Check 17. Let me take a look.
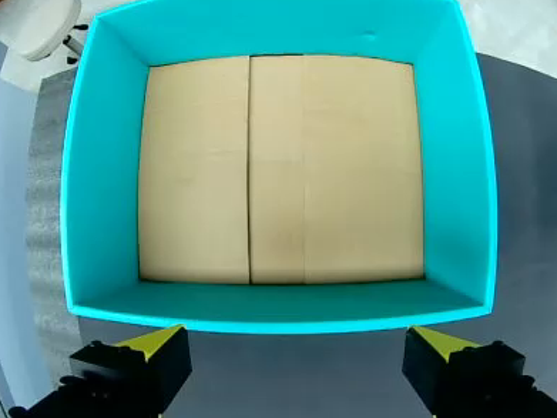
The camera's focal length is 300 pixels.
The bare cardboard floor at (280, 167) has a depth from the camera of 34.4 cm.
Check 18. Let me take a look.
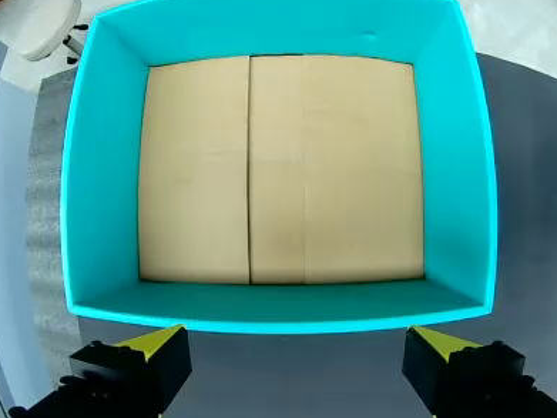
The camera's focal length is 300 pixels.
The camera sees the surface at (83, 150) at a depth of 24.1 cm.
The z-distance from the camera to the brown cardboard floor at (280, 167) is 34.4 cm.
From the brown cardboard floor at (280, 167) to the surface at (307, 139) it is 4.6 cm.
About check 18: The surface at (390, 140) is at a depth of 33.9 cm.
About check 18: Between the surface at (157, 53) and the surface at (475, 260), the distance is 41.9 cm.
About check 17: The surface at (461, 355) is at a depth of 6.7 cm.
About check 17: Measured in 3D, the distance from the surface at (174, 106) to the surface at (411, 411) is 52.7 cm.
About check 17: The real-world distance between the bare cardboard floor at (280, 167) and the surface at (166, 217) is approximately 15.0 cm.
